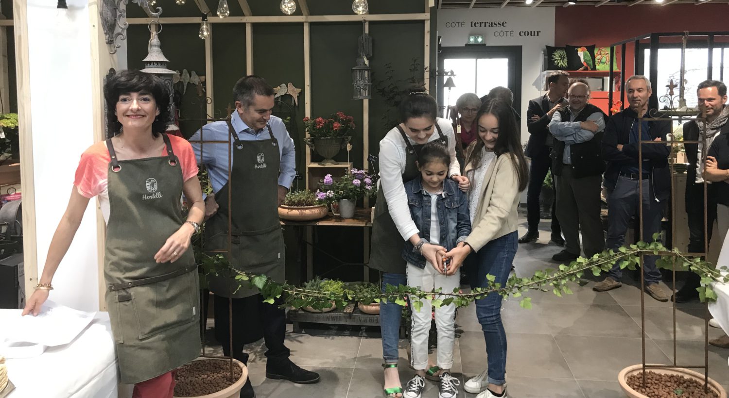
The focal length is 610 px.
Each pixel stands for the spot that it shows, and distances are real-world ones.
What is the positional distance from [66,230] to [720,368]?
3.48m

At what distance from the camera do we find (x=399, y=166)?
115 inches

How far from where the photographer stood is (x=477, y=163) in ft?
9.80

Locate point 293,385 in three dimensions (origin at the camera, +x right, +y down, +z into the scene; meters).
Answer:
(-0.38, 1.00, 3.30)

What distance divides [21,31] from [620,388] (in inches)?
129

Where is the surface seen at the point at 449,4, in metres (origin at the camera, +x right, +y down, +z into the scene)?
(1.31, -3.01, 9.48)

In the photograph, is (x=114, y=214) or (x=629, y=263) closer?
(x=114, y=214)

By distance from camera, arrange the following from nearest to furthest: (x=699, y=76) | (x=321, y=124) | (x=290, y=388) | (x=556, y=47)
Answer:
1. (x=290, y=388)
2. (x=321, y=124)
3. (x=699, y=76)
4. (x=556, y=47)

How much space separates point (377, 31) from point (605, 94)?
604 centimetres

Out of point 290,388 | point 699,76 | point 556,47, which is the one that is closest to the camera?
point 290,388

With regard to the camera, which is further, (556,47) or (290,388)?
(556,47)

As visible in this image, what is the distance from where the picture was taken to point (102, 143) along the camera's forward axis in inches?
81.1

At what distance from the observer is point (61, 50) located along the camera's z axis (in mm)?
2303

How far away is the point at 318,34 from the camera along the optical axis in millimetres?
4809

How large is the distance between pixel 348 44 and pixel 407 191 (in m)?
2.19

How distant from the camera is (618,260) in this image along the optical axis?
9.87 ft

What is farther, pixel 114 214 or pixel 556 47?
pixel 556 47

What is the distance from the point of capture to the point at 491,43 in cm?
952

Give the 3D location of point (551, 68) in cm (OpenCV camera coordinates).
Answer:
(281, -197, 923)

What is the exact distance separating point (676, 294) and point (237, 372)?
140 inches

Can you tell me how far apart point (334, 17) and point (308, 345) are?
8.09ft

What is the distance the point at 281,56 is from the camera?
4828 millimetres

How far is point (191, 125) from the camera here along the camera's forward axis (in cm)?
492
